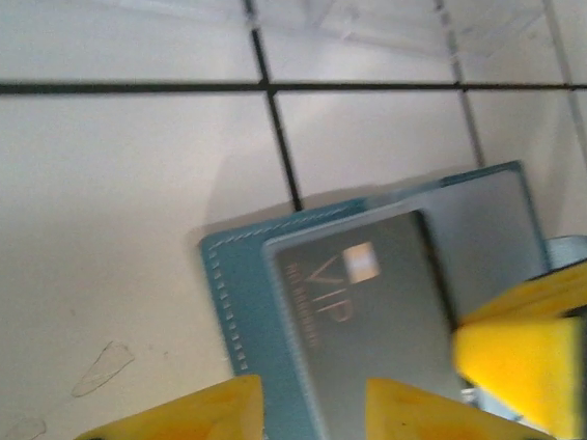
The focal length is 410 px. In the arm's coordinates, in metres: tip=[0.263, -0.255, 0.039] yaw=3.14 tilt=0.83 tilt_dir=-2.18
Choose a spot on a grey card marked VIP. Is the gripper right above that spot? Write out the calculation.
Grey card marked VIP: at (370, 308)
Where the gripper would land: (266, 385)
Error right in the picture ≈ 0.034 m
Error up in the picture ≈ 0.022 m
Picture right, in the arm's axes = (cos(yaw), sin(yaw)) = (cos(3.14), sin(3.14)) = (-1.000, 0.002)
Picture up, in the arm's axes = (-sin(yaw), cos(yaw)) = (-0.002, -1.000)
Move = error right * picture right + error up * picture up = 0.034 * (-1.000, 0.002) + 0.022 * (-0.002, -1.000) = (-0.034, -0.022) m
Goal = tip + move = (0.263, -0.255) + (-0.034, -0.022) = (0.229, -0.277) m
Length of the move = sqrt((-0.034)^2 + (-0.022)^2) = 0.040 m
Lined up (within 0.02 m)? 0.040 >= 0.02, so no
